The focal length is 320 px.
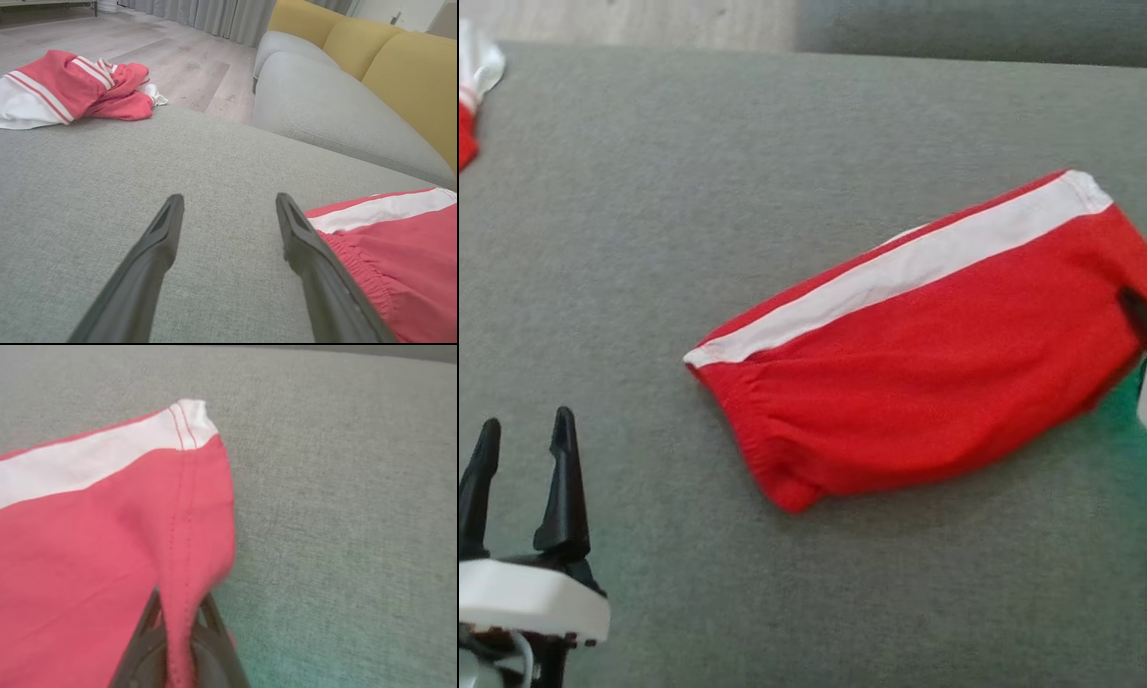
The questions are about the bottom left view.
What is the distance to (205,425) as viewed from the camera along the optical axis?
179 millimetres

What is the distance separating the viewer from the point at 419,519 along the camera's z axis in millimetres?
160

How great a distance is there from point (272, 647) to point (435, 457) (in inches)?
5.20

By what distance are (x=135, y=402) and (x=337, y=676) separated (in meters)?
0.191

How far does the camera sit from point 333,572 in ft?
0.467

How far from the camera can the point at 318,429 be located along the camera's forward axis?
0.638ft

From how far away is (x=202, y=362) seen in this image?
244mm

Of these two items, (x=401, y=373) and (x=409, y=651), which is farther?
(x=401, y=373)

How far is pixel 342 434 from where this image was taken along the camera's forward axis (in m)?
0.193

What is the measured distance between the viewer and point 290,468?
0.577ft

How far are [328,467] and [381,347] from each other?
0.252m

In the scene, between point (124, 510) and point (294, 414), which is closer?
point (124, 510)

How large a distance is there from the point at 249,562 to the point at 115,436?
103 mm

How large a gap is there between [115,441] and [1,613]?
10.5cm

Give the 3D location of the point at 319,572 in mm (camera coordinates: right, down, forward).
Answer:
(39, 24, 142)

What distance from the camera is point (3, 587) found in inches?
4.80

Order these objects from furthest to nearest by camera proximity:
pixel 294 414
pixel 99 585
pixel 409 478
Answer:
pixel 294 414
pixel 409 478
pixel 99 585

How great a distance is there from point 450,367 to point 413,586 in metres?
0.175

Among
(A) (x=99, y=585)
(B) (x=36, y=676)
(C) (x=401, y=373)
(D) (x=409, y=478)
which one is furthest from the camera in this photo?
(C) (x=401, y=373)

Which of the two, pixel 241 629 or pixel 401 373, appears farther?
pixel 401 373

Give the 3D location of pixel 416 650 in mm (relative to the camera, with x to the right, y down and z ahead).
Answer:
(71, 51, 126)

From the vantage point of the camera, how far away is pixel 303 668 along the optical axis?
0.394ft

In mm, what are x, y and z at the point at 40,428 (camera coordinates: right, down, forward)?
(-122, -58, 199)
